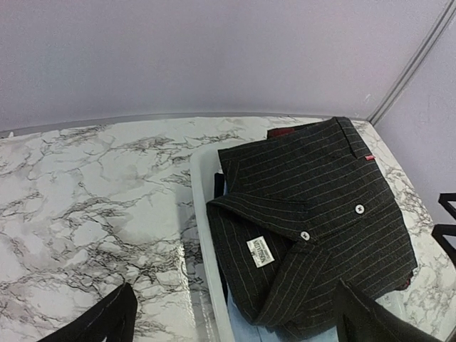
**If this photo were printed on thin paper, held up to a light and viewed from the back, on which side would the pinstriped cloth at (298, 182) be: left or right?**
Left

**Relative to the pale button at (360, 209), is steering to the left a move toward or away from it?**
Away from

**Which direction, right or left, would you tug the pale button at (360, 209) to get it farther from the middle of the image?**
Right

